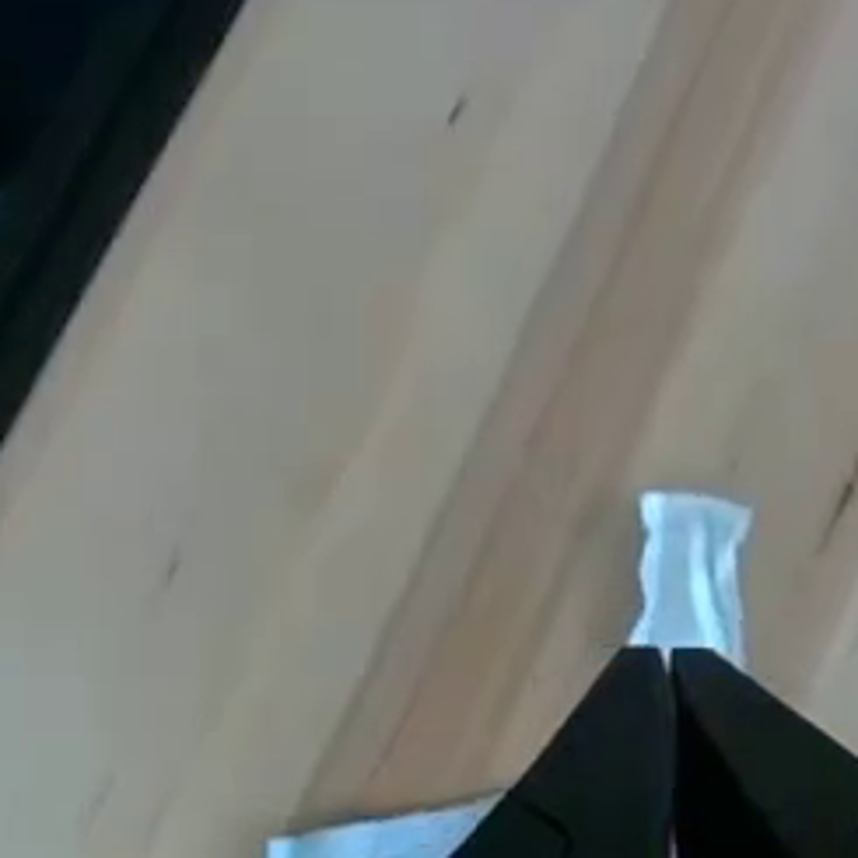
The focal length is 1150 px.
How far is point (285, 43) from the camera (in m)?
0.20
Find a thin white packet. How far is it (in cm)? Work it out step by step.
Location: (695, 523)
Endpoints: (640, 574), (737, 581)
Apparent size = √((737 - 640)² + (581 - 574)²) = 97 px
Actual size ≈ 1.7 cm
Distance from the camera = focal length · actual size / apparent size = 1150 · 1.7 / 97 = 20.2 cm
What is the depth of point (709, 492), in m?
0.20
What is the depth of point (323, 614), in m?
0.19
